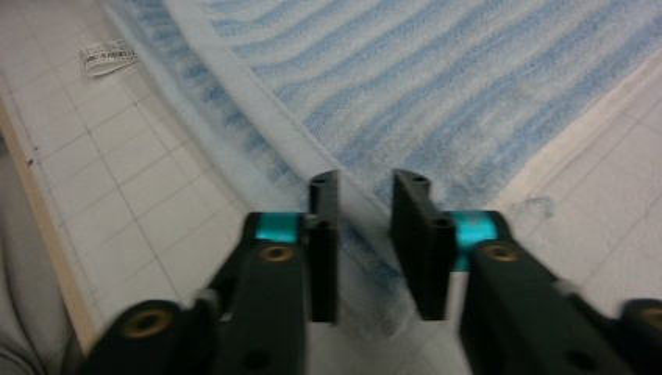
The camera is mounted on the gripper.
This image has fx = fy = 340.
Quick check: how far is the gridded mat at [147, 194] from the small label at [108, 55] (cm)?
9.9 cm
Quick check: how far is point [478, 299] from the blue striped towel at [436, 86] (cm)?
10.4 cm
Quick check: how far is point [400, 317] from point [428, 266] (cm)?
3.6 cm
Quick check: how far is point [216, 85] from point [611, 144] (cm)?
16.3 cm
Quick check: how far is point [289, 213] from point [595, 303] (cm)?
9.2 cm
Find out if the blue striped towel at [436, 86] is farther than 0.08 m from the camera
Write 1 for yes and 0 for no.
1
